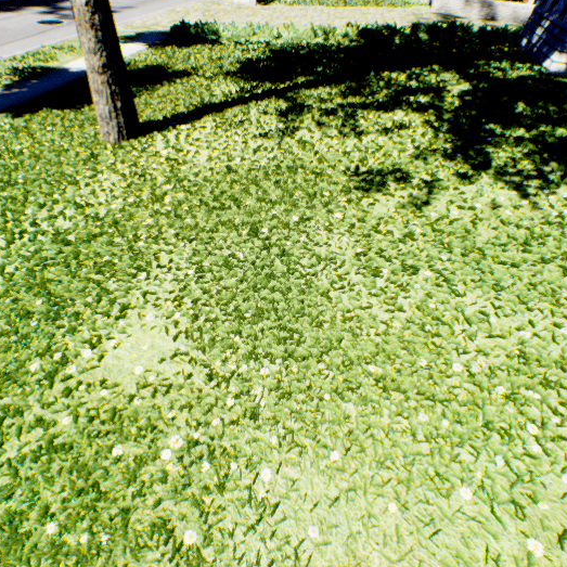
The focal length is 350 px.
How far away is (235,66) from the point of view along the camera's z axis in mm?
10560

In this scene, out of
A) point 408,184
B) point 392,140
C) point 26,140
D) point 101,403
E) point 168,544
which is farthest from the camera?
point 26,140

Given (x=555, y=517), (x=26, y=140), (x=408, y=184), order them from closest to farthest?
(x=555, y=517)
(x=408, y=184)
(x=26, y=140)

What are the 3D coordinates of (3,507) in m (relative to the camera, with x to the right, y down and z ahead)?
(-2.05, 1.64, 2.53)

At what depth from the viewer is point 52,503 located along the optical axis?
8.42ft

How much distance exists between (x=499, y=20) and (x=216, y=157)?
877 inches

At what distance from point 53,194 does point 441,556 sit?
6741 mm

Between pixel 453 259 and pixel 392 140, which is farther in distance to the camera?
pixel 392 140

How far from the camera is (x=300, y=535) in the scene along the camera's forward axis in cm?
251

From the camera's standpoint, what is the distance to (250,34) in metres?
13.3

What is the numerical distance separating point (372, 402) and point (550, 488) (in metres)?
1.34

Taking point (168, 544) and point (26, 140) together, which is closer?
point (168, 544)

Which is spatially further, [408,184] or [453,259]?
[408,184]

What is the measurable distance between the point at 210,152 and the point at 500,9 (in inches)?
870

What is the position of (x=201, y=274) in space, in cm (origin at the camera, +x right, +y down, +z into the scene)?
(-100, -11, 415)

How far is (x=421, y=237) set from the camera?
15.4ft

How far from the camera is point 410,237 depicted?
15.4ft

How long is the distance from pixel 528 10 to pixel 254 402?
2604cm

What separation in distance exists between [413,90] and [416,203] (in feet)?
16.7

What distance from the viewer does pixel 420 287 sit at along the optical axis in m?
4.11

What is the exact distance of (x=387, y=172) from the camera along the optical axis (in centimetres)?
588

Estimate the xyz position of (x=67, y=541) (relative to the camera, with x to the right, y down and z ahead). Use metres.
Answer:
(-1.50, 1.79, 2.44)

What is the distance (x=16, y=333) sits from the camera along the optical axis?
360 centimetres
